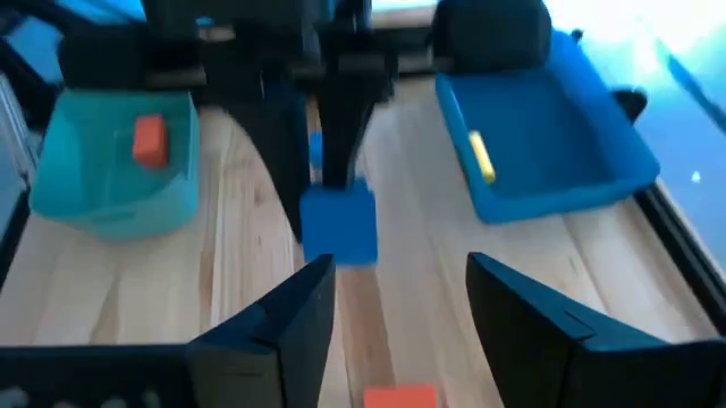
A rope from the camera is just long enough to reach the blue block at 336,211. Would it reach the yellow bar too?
no
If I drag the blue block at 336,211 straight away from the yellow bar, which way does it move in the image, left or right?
left
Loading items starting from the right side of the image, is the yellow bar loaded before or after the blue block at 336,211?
before
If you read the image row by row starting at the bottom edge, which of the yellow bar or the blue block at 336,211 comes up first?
the blue block
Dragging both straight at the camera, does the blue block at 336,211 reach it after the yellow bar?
no
